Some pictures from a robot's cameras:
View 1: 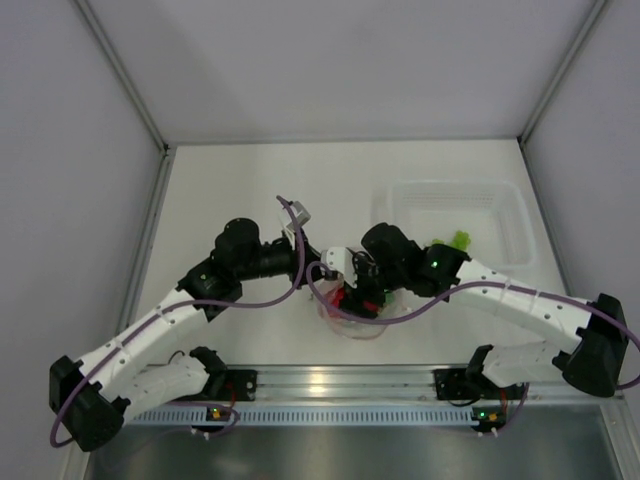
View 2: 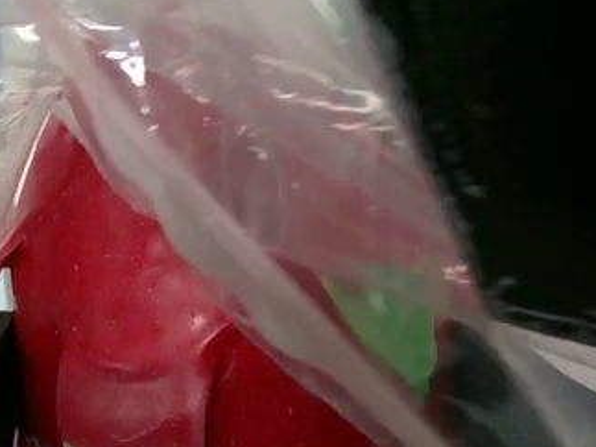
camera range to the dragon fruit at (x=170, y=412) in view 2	4.1 in
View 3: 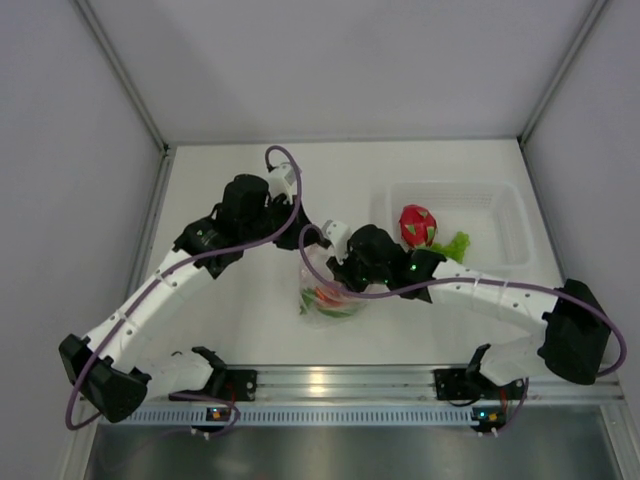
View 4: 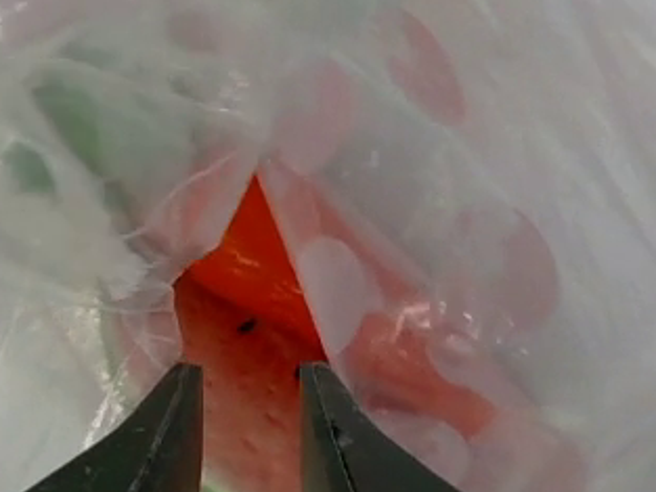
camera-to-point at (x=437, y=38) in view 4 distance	10.8 in
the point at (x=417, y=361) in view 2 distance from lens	4.4 in
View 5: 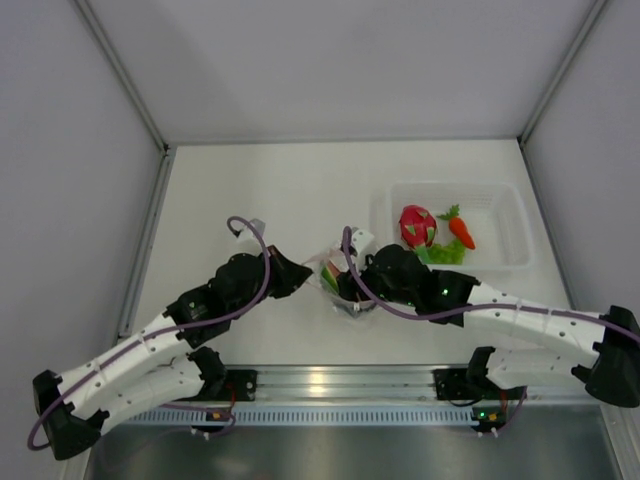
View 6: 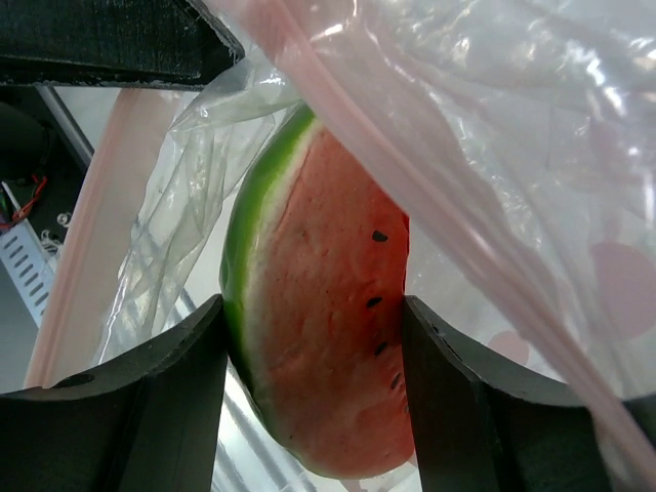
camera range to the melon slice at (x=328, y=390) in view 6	4.9 in
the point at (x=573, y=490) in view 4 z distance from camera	10.7 in
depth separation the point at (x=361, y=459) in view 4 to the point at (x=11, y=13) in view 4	6.7 in
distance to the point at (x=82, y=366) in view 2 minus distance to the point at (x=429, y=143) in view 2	2.5 in
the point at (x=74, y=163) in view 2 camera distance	4.9 in
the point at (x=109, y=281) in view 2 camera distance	4.5 in
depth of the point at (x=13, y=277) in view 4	10.7 in
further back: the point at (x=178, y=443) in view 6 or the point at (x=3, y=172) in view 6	The point at (x=3, y=172) in view 6
